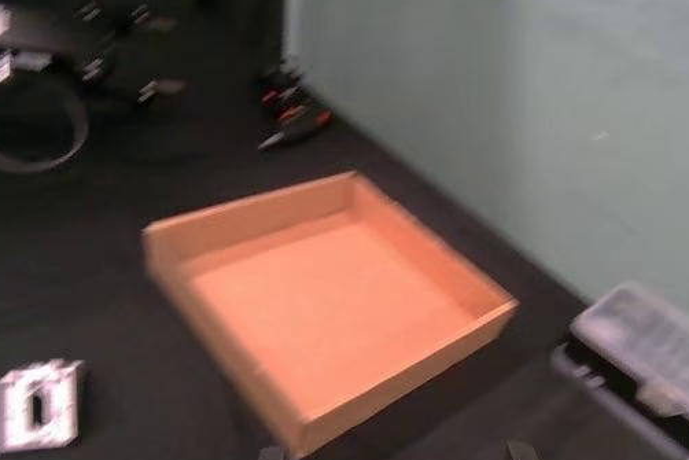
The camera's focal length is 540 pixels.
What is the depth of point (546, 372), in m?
0.429
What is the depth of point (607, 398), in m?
0.410
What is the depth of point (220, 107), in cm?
64.5
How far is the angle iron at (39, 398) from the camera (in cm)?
29.5
